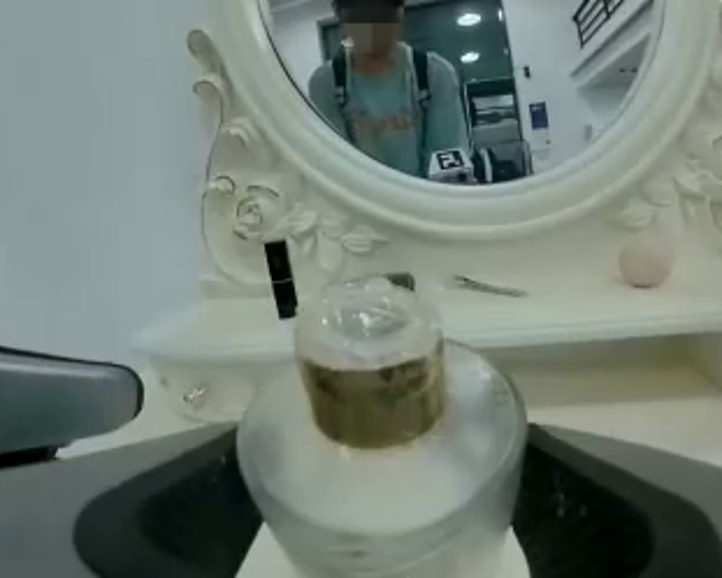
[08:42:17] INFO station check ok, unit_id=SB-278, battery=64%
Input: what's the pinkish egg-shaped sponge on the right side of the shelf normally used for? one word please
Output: makeup
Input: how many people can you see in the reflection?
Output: just one
Input: Tell me which of the small container @ x=379, y=488 and the spot at x=121, y=342 sits nearer to the lens.
Output: The small container @ x=379, y=488
Input: How far off is the spot at x=105, y=277 from whoever took this picture?
Output: Approx. 0.492 metres
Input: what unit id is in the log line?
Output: SB-278
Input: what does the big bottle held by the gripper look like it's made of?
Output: it looks like clear or frosted glass or plastic.
